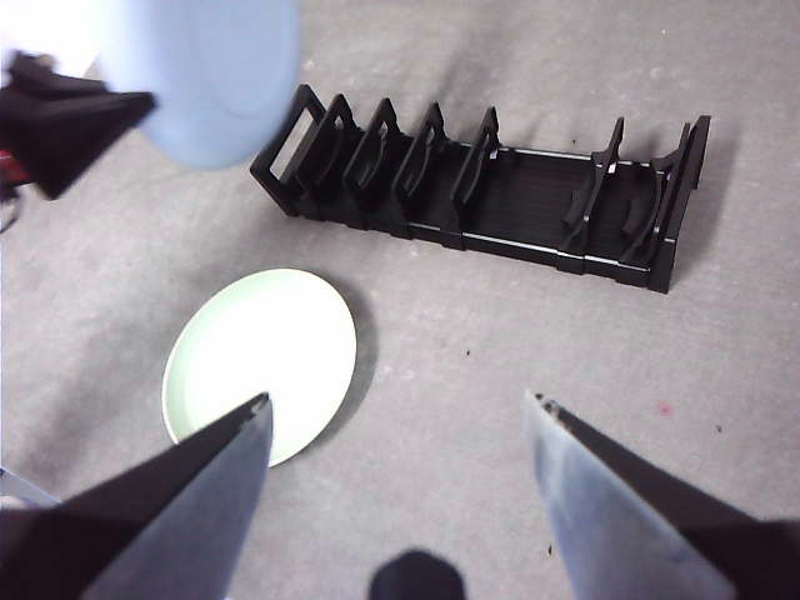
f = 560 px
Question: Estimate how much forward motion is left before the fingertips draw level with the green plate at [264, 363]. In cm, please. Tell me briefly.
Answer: About 37 centimetres, forward only.

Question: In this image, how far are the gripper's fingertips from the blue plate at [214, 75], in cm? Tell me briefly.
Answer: Around 32 centimetres to the blue plate at [214, 75].

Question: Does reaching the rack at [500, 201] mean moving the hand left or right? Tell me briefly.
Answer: Easy: right.

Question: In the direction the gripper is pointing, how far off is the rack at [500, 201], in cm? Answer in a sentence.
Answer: I'd say 42 centimetres.

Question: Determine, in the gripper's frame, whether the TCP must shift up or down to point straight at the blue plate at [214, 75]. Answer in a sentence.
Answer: In gripper coordinates, the vertical direction toward the blue plate at [214, 75] is up.

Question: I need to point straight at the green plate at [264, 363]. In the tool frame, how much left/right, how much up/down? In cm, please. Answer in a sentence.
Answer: Shift 14 centimetres to the left and 18 centimetres down.

